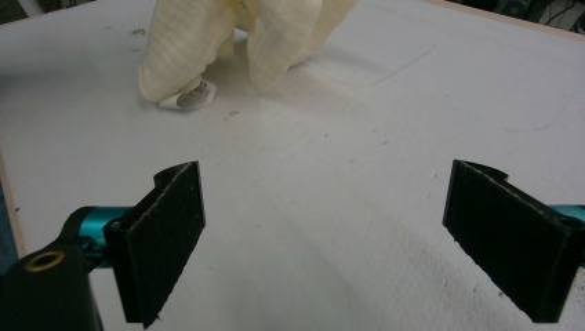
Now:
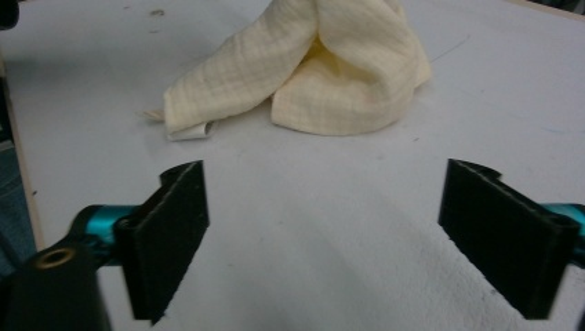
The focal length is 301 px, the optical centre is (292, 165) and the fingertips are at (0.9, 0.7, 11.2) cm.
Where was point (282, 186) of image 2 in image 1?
[259, 191]
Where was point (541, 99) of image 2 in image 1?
[499, 101]
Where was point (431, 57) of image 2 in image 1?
[399, 66]
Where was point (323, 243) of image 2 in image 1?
[302, 244]
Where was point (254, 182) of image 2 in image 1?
[232, 188]
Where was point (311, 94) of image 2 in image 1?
[278, 102]
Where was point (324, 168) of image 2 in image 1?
[298, 173]
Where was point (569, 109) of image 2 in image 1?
[524, 110]
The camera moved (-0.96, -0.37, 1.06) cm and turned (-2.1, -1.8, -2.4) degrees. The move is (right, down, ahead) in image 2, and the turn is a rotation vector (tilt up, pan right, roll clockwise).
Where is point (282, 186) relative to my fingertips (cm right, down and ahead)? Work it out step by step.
Same point in image 1: (259, 191)
Lens distortion: small
Without the rotation = (259, 191) rotated by (2.1, 1.8, 2.4) degrees = (268, 179)
Parallax in x = 268 - 282 = -14 px
Pixels from centre = 268 - 292 = -24 px
Depth = (focal length * move right - pixels from centre * move ahead) / parallax = (301 * (-0.96) - (-24) * 1.06) / (-14) = (-288.96 - (-25.44)) / (-14) = -263.52 / (-14) = 18.8 cm
Right of the camera = (x - centre x) * depth / focal length = (282 - 292) * 18.8 / 301 = -0.6 cm
Down from the camera = (y - centre y) * depth / focal length = (186 - 165) * 18.8 / 301 = 1.3 cm
Offset = (right, down, depth) - fingertips = (-0.6, 1.3, 18.8) - (0.9, 0.7, 11.2) = (-1.5, 0.6, 7.6) cm
Is that point where the fingertips would close? no
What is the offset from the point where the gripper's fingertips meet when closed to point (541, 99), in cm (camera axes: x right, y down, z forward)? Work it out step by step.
Same point in image 1: (499, 101)
Lens distortion: small
Without the rotation = (499, 101) rotated by (2.1, 1.8, 2.4) degrees = (518, 97)
Parallax in x = 518 - 541 = -23 px
Pixels from centre = 518 - 292 = 226 px
Depth = (focal length * move right - pixels from centre * move ahead) / parallax = (301 * (-0.96) - 226 * 1.06) / (-23) = (-288.96 - 239.56) / (-23) = -528.52 / (-23) = 23.0 cm
Right of the camera ~ 19.3 cm
Down from the camera ~ -5.0 cm
Offset = (right, down, depth) - fingertips = (19.3, -5.0, 23.0) - (0.9, 0.7, 11.2) = (18.4, -5.7, 11.8) cm
Is that point where the fingertips would close? no
